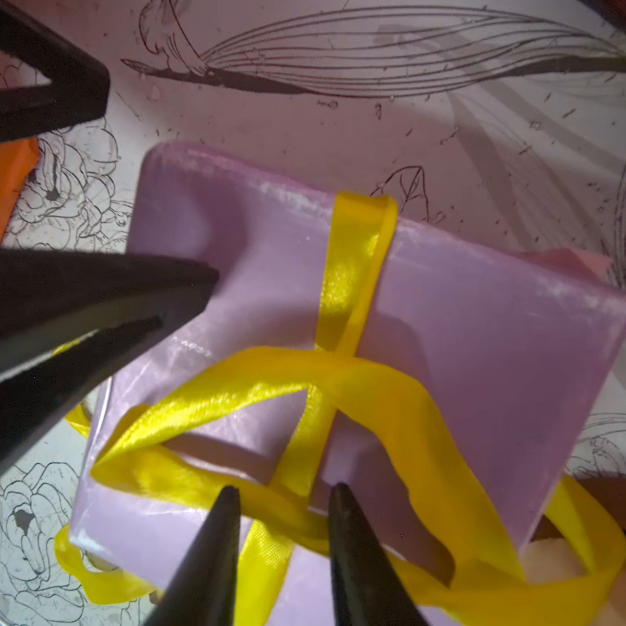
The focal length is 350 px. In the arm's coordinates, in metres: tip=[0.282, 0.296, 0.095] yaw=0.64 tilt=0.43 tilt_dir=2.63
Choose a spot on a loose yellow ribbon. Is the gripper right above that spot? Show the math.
Loose yellow ribbon: pixel (224, 396)
Going straight down, the gripper lands at: (286, 500)
Gap right in the image ≈ -0.015 m
Gap up in the image ≈ 0.030 m
Image right, in the arm's axes = (cos(yaw), sin(yaw)) = (cos(0.64), sin(0.64)) = (0.802, 0.597)
Image up, in the arm's axes = (-sin(yaw), cos(yaw)) = (-0.597, 0.802)
Move = gap right · image right + gap up · image up = -0.015 · (0.802, 0.597) + 0.030 · (-0.597, 0.802) = (-0.030, 0.015) m
New position = tip + move = (0.282, 0.296) + (-0.030, 0.015) = (0.252, 0.311) m
Distance to move = √((-0.030)² + 0.015²) = 0.034 m
Lined up (within 0.02 m)? 0.034 ≥ 0.02, so no
